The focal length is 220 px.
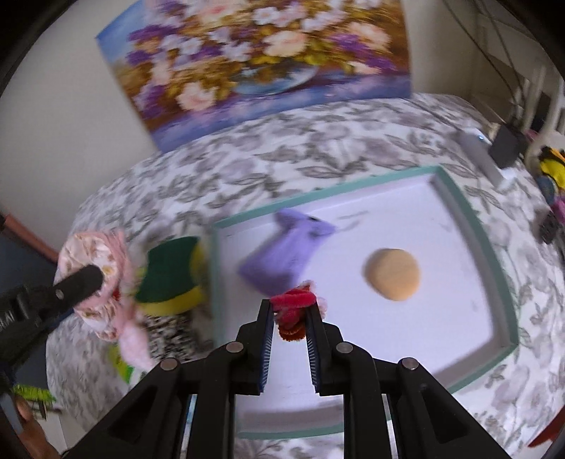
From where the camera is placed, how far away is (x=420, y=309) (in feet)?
0.58

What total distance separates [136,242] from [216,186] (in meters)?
0.17

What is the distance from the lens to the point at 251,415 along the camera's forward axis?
0.559 feet

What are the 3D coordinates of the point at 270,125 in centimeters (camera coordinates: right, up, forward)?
(-3.0, 23.6, 36.6)

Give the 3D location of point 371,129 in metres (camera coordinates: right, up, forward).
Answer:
(0.140, 0.195, 0.298)

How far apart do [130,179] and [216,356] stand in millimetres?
574

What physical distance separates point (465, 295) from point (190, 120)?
0.56 m

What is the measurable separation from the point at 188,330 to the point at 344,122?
0.39m

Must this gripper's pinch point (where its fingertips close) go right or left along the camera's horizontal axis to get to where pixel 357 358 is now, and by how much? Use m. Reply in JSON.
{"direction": "right", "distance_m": 0.025}

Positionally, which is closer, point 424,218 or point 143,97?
point 424,218

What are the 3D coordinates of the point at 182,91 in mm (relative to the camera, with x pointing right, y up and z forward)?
(-214, 322, 321)

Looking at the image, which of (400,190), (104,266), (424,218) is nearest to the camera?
(104,266)

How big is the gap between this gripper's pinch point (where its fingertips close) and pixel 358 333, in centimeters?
9.7

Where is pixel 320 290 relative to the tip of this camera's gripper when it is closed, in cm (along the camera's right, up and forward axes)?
(3.3, -0.5, 8.3)

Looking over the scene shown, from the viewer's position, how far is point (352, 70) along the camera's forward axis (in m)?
0.30

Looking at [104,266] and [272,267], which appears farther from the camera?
[272,267]

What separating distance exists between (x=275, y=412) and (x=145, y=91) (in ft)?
1.94

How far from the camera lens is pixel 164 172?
1.301 feet

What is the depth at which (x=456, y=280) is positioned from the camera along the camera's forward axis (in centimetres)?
17.7

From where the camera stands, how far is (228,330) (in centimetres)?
21.4

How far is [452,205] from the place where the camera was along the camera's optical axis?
206mm

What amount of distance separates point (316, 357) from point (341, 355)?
10 mm

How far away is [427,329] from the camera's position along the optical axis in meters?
0.17

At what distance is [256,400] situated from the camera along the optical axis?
0.18 m

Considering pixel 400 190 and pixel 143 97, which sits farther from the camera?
pixel 143 97

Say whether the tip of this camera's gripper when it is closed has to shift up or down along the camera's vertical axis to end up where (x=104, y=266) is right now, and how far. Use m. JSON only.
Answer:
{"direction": "up", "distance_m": 0.024}

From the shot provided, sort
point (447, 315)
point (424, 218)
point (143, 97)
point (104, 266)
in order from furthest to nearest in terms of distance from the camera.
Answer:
point (143, 97) → point (424, 218) → point (447, 315) → point (104, 266)
